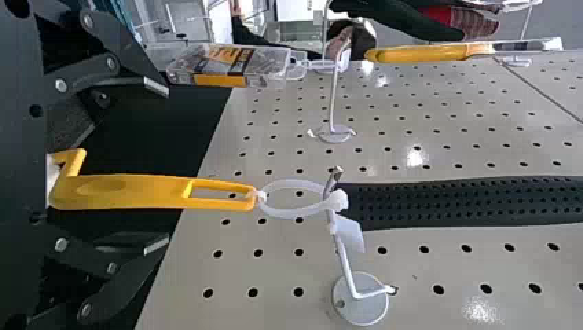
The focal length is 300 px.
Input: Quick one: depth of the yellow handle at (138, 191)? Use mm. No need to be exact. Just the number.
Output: 130
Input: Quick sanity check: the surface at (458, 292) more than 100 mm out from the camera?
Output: yes
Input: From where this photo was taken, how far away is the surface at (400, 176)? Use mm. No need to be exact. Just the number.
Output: 265
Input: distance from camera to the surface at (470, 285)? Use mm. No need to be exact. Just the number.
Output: 185
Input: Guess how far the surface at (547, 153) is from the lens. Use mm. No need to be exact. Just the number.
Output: 278
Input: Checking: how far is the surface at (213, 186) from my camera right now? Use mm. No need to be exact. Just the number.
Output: 135
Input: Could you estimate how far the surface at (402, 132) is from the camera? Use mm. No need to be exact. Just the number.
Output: 318
